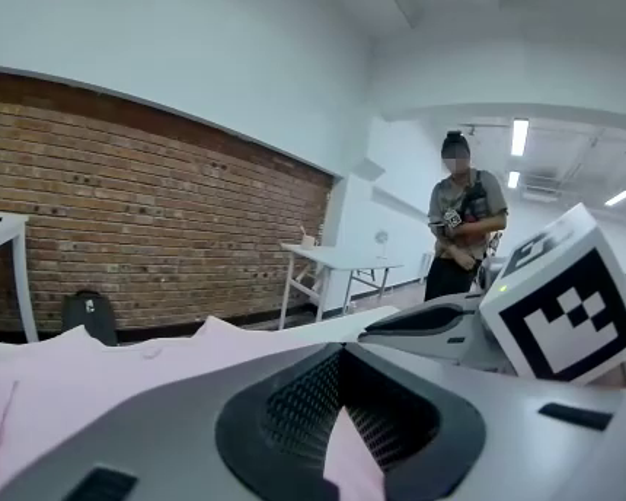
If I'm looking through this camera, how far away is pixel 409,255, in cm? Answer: Around 304.5 centimeters
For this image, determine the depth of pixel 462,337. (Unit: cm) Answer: Around 11.1 centimeters
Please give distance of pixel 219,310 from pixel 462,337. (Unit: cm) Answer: Around 172.0 centimeters
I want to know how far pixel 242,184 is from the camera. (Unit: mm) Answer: Around 1476 millimeters
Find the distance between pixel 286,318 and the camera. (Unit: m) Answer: Around 1.988 meters
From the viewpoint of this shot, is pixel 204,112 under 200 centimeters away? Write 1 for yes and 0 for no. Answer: 1
